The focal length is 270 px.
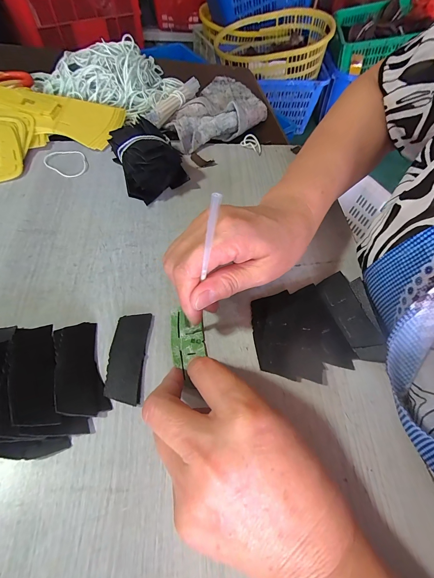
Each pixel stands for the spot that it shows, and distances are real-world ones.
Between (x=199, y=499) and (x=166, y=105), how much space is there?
45.1 centimetres

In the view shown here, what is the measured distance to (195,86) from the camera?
429mm

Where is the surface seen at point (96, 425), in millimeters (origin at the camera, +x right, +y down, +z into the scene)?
(-87, 99, 196)

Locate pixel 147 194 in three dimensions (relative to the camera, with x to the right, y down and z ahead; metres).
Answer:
(-0.078, -0.105, 0.304)

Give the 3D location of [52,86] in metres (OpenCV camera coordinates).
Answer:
(-0.238, -0.293, 0.393)

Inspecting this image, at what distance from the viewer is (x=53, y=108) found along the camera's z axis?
35.6 centimetres

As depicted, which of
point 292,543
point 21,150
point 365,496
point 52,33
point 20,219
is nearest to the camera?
point 292,543

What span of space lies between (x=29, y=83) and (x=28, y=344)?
0.427 m

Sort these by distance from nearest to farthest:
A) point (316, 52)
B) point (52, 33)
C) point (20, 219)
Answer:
point (20, 219) < point (316, 52) < point (52, 33)

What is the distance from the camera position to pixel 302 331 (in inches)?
9.27

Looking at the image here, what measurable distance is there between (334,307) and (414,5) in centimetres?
212.2

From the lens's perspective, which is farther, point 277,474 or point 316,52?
point 316,52

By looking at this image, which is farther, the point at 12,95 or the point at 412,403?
the point at 12,95

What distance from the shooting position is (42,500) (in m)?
0.173

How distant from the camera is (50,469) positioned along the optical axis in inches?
7.14

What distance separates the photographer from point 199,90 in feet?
1.451

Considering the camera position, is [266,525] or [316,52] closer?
[266,525]

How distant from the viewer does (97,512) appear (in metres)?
0.172

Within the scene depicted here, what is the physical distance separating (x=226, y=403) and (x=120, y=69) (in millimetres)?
480

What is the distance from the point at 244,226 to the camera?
179 mm

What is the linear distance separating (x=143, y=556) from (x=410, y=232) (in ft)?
0.900

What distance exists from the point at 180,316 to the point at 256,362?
0.076 meters

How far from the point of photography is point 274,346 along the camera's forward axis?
0.229 meters
